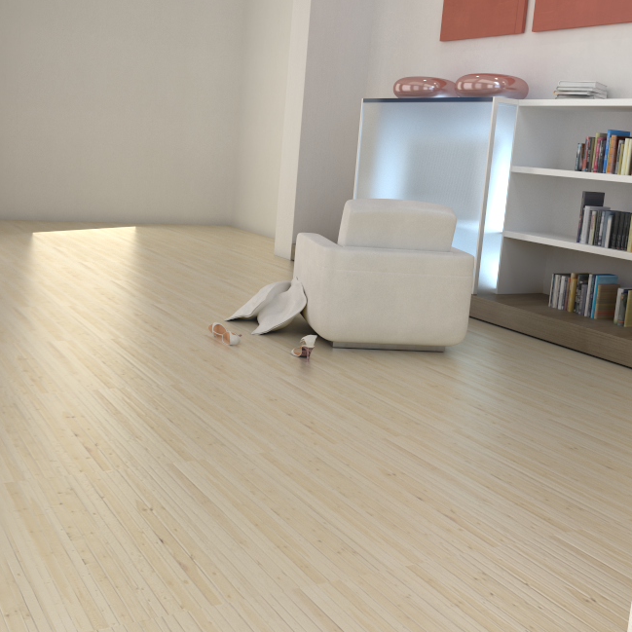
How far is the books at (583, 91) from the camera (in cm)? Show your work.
Opposite edges: (554, 90), (606, 93)
Physical span ≈ 35.7 cm
Span in the image = √((606 − 554)² + (93 − 90)²) = 52 px
Focal length ≈ 860 px
Depth = focal length × physical span ÷ span in the image = 860 × 35.7 ÷ 52 = 590.4 cm
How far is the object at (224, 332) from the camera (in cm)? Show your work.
Opposite edges: (209, 326), (238, 343)
Physical span ≈ 19.1 cm
Span in the image = √((238 − 209)² + (343 − 326)²) = 34 px
Depth = focal length × physical span ÷ span in the image = 860 × 19.1 ÷ 34 = 483.1 cm
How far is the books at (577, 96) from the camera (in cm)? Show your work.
Opposite edges: (555, 96), (605, 96)
Physical span ≈ 33.6 cm
Span in the image = 605 − 555 = 50 px
Depth = focal length × physical span ÷ span in the image = 860 × 33.6 ÷ 50 = 577.9 cm
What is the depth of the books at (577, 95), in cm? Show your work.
Opposite edges: (554, 93), (606, 94)
Physical span ≈ 35.8 cm
Span in the image = √((606 − 554)² + (94 − 93)²) = 52 px
Depth = focal length × physical span ÷ span in the image = 860 × 35.8 ÷ 52 = 592.1 cm
